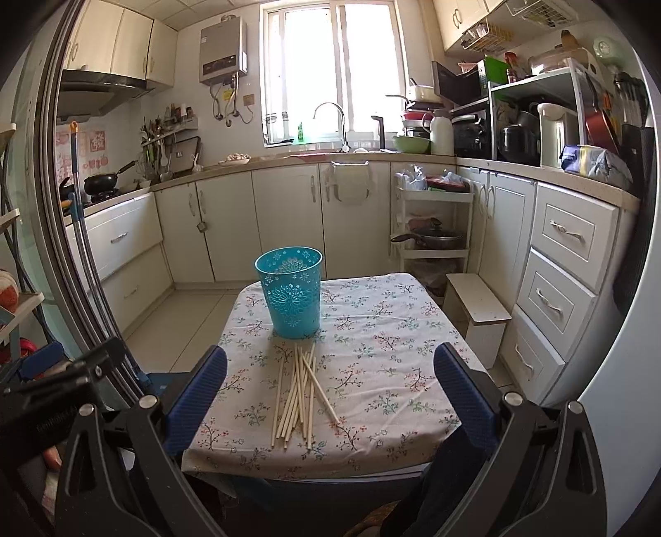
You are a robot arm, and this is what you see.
Question: How wide is the blue basket from the gripper's point of view?
Answer: ~10.4 centimeters

Question: From the image, estimate how long the blue basket really is.
Answer: ~19.1 centimeters

Question: From the camera's point of view, which is nearer: the wooden stick @ (x=326, y=403) or the blue basket?
Answer: the wooden stick

